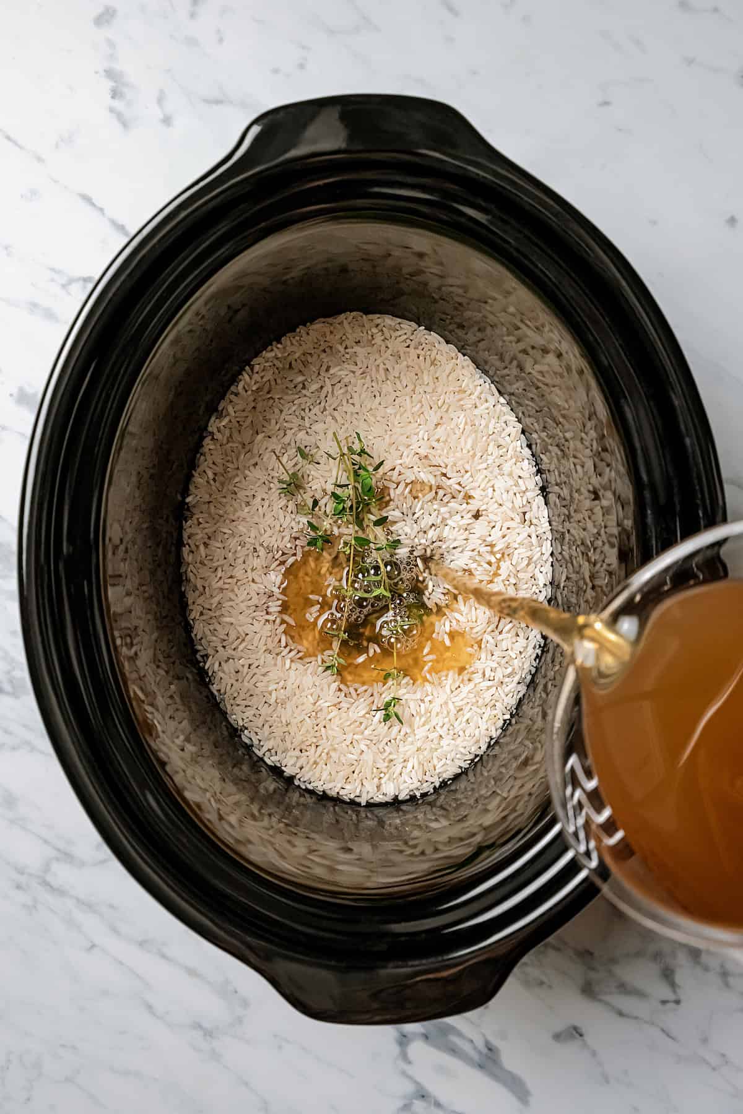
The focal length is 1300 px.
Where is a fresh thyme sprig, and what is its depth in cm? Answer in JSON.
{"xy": [359, 552], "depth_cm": 58.0}
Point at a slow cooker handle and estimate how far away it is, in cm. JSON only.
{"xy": [358, 132], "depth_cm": 47.9}
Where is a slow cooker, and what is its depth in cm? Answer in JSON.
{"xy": [127, 510], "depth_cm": 53.5}
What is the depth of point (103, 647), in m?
0.52
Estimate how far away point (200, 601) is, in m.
0.58
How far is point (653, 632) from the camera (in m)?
0.42
